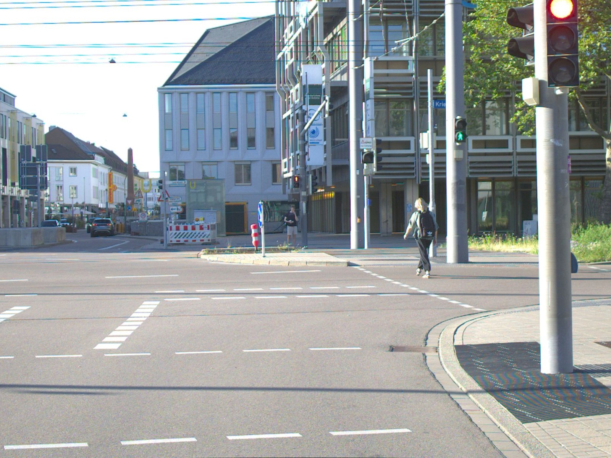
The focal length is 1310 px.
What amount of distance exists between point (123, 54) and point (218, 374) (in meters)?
26.3

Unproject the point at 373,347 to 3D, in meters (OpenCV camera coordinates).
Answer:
(0.72, 1.24, 13.75)

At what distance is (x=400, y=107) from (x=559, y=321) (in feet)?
167

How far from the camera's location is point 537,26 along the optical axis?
2359 inches

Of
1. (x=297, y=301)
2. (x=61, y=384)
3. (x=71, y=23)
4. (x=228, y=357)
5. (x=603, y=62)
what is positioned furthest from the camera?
(x=603, y=62)

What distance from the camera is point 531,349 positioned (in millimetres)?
13503

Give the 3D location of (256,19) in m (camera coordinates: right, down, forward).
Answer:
(-1.40, -5.93, 37.28)

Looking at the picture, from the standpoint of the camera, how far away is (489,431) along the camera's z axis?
28.9 feet

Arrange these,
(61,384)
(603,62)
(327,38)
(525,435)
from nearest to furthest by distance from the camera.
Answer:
(525,435)
(61,384)
(603,62)
(327,38)

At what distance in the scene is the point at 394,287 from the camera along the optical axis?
23236 millimetres

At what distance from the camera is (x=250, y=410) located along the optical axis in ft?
31.9

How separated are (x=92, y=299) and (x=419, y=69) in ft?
154

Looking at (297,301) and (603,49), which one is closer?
(297,301)

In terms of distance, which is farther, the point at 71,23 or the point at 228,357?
the point at 71,23

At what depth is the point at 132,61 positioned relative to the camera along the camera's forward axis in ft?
121

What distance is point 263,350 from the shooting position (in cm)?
1357

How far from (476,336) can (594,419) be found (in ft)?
18.9

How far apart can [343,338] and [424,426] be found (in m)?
5.54

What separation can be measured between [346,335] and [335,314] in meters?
3.23

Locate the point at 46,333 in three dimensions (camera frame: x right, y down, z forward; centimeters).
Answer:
(-308, 123, 1550)

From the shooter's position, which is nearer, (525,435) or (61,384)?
(525,435)

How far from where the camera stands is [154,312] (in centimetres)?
1844

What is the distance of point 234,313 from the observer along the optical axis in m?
18.5
